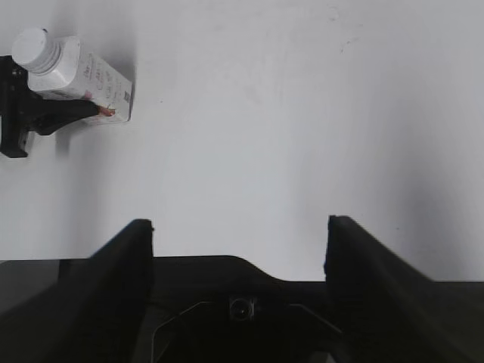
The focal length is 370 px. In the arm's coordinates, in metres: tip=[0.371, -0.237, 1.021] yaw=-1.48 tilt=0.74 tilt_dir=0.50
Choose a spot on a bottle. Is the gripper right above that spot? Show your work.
Bottle: pixel (91, 76)
Spot straight below the gripper: (323, 252)
Offset right in the picture ≈ -0.207 m
Offset up in the picture ≈ 0.173 m
Picture right, in the arm's axes = (cos(yaw), sin(yaw)) = (cos(-1.48), sin(-1.48)) = (0.091, -0.996)
Picture up, in the arm's axes = (-sin(yaw), cos(yaw)) = (0.996, 0.091)
Move = offset right × picture right + offset up × picture up = -0.207 × (0.091, -0.996) + 0.173 × (0.996, 0.091) = (0.153, 0.222) m
New position = tip + move = (0.371, -0.237) + (0.153, 0.222) = (0.524, -0.015) m
Length of the move = √(0.153² + 0.222²) = 0.270 m
Lined up (within 0.02 m)? 0.270 ≥ 0.02, so no
